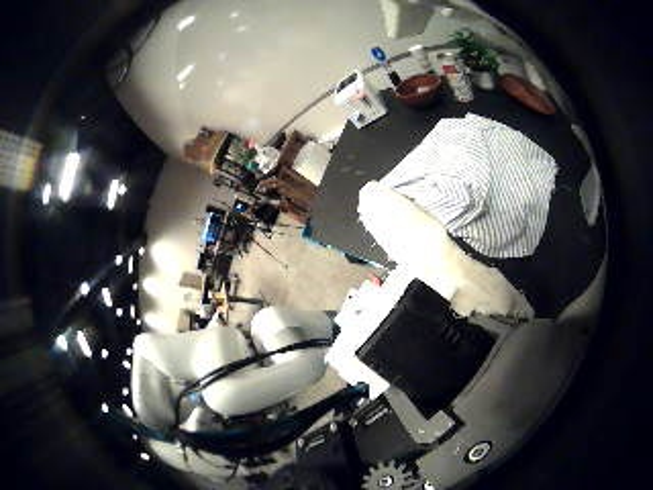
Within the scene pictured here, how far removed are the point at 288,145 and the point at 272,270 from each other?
201.4 cm

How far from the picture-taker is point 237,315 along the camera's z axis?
11.671 ft

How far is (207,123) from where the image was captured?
1.39 m

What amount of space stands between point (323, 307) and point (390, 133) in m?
1.54

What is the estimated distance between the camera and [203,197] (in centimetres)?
470.0

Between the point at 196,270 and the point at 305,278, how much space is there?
18.706 feet

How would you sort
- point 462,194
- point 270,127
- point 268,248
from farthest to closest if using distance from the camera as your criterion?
point 268,248 > point 270,127 > point 462,194

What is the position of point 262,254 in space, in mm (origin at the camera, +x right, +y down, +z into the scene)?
(-1311, 254, 3160)

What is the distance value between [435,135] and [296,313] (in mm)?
597

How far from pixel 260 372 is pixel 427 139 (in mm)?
651

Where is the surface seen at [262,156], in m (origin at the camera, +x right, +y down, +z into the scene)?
(-0.527, -0.737, 1.165)

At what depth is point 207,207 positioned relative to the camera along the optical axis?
14.558 feet

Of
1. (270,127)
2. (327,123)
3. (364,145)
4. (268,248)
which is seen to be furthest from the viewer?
(268,248)

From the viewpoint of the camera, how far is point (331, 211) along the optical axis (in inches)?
23.85

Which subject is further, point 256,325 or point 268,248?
point 268,248

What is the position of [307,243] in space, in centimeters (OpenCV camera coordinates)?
(-22.3, 2.3, 205.0)

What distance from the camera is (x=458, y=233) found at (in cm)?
25.2

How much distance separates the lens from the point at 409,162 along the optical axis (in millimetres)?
393

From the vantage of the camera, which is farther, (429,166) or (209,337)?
(429,166)

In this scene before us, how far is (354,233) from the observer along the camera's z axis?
0.49 meters

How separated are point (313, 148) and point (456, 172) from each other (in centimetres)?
106.2

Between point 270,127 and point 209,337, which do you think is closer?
point 209,337

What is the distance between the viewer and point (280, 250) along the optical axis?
2576 mm
